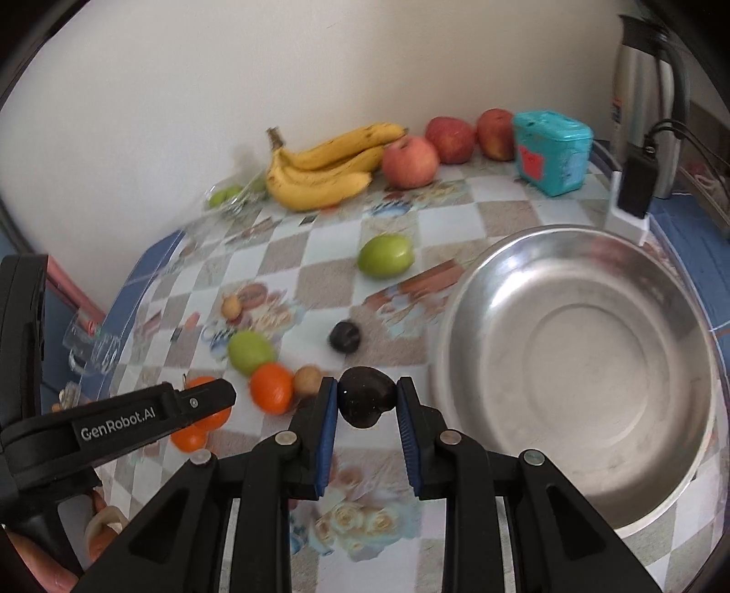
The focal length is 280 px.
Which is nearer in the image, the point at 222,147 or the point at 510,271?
the point at 510,271

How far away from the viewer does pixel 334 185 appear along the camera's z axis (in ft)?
1.097

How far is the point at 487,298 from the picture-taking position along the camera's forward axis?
19.3 cm

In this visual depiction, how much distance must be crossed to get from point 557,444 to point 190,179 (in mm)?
720

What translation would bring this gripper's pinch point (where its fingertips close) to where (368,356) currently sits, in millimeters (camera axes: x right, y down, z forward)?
(3, -4, 87)

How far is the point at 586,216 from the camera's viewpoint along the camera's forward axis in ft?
0.721

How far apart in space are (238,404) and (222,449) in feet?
0.151

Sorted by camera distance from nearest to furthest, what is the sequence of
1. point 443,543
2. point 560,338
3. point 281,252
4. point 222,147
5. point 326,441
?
point 326,441
point 443,543
point 560,338
point 281,252
point 222,147

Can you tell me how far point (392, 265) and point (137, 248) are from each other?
0.848 meters

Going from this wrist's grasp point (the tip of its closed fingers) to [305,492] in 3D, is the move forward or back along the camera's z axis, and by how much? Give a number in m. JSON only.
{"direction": "back", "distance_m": 0.067}

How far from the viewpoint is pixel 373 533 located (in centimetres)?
13.7

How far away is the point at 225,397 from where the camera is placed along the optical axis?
0.433 ft

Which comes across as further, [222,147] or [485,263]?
[222,147]

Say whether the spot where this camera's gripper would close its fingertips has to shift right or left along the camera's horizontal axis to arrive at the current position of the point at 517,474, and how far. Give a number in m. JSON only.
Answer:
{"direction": "right", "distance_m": 0.042}

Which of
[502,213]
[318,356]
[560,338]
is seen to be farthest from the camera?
[502,213]

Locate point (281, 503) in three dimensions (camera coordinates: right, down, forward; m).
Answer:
(-0.019, 0.043, 0.050)

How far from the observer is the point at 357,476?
16.4 centimetres

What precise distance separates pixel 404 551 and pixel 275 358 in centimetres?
18.9

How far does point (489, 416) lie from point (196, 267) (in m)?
0.442

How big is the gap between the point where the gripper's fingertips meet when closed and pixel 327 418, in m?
0.043

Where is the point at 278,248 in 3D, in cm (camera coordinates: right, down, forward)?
(-10.8, -8.3, 33.9)

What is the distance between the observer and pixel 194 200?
0.524 metres

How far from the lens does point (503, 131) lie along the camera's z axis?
0.276m

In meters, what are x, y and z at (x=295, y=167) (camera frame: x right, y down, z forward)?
(-0.103, -0.223, 0.377)

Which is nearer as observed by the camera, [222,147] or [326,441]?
[326,441]

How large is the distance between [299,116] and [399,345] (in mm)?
414

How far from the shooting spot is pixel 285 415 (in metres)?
0.207
